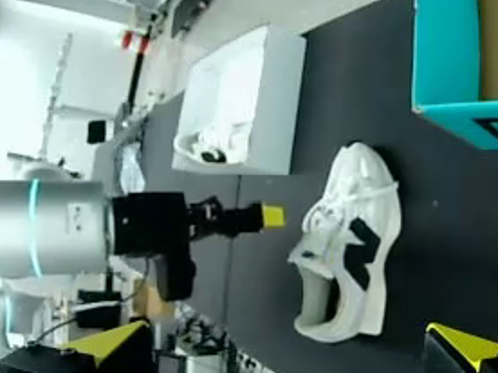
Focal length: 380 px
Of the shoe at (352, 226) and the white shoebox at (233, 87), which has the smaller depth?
the shoe
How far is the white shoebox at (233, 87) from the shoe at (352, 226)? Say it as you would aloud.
fifty-nine centimetres
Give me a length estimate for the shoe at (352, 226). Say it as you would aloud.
twenty-eight centimetres
